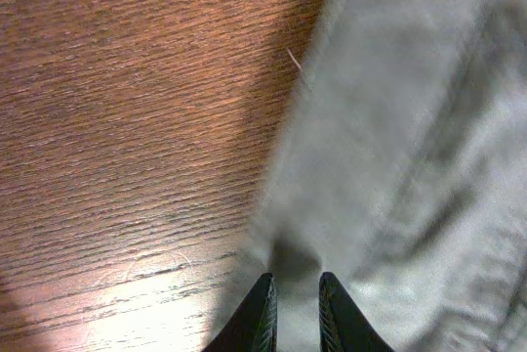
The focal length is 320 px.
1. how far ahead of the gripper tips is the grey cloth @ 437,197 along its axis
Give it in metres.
I'd say 0.022 m.
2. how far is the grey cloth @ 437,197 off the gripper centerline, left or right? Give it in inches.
Close to 1.8 in to the right.
